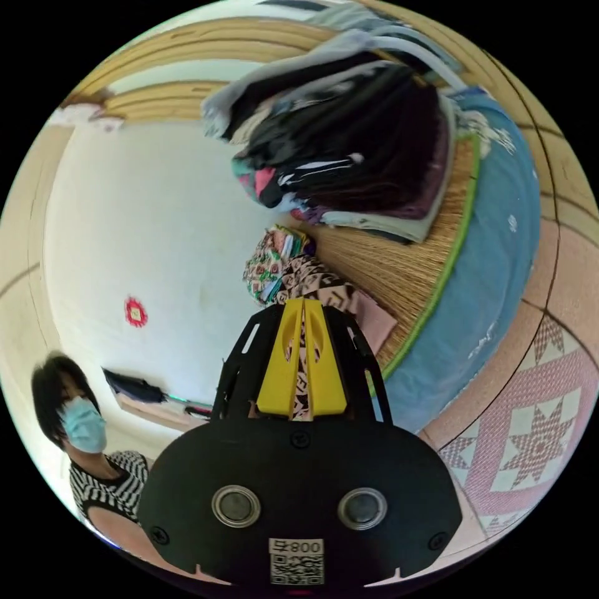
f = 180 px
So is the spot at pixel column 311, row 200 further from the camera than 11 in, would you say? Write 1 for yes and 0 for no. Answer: 1
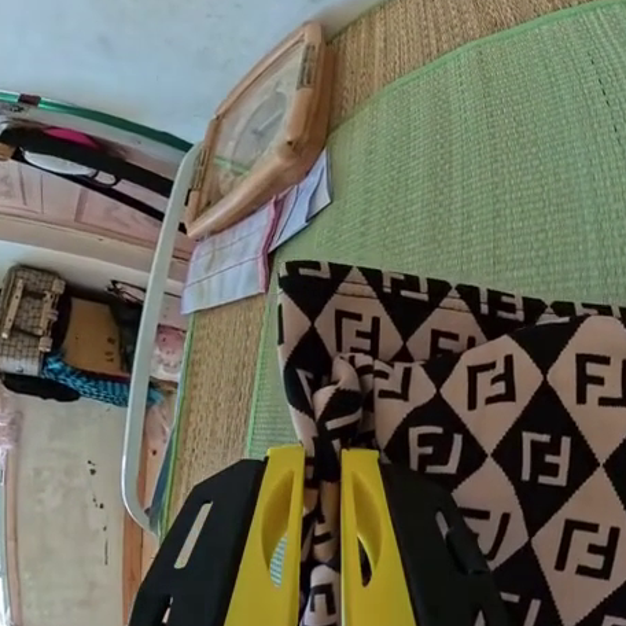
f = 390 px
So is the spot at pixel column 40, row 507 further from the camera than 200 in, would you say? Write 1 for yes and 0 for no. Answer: 0
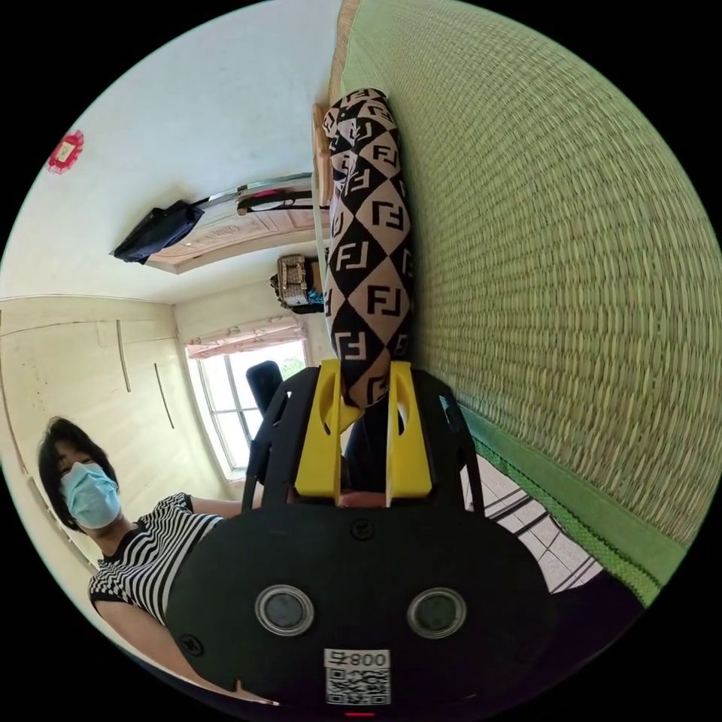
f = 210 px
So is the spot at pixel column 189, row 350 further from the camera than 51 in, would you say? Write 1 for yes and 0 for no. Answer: 1
